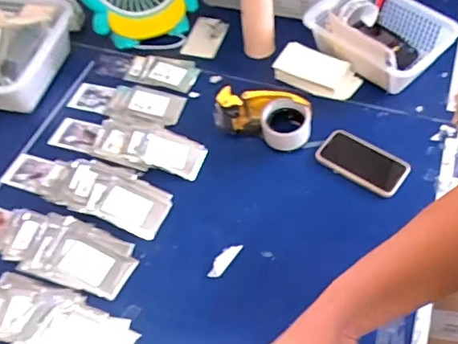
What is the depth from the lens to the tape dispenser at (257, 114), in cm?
88.9
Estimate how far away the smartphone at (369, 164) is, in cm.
86.4
